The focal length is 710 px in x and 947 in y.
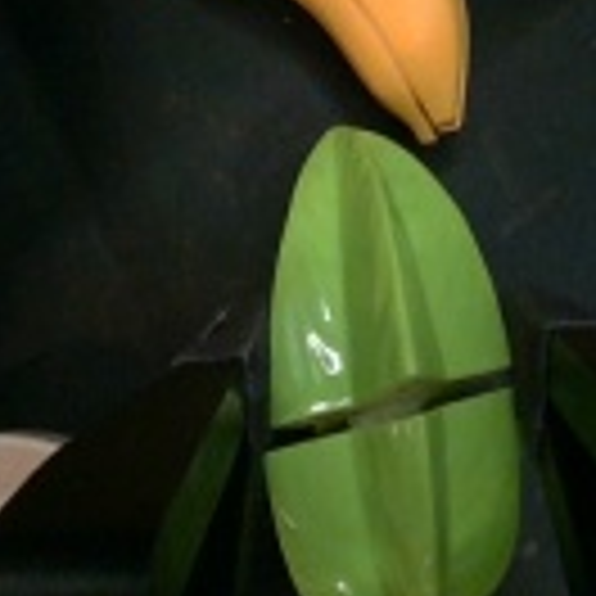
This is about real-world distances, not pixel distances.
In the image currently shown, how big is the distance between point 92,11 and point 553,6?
0.414 feet

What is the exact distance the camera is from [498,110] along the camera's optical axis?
0.186m

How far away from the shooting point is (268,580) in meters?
0.188

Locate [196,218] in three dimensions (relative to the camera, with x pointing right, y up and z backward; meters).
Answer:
(-0.027, 0.016, -0.192)

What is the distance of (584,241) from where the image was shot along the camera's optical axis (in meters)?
0.184

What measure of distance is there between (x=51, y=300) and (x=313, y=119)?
7.8 centimetres

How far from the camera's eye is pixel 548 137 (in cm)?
18.6

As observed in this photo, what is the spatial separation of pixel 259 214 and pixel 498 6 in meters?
0.078

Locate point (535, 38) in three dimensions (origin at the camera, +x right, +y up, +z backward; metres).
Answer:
(0.065, 0.053, -0.186)

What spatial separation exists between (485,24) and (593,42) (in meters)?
0.030

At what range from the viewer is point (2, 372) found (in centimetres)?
19.3

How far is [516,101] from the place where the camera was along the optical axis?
18.6cm

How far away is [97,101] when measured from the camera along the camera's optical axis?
0.637 feet

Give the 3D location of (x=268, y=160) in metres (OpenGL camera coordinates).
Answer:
(-0.008, 0.028, -0.191)

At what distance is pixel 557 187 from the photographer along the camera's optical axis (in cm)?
18.5

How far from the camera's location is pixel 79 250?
0.193m
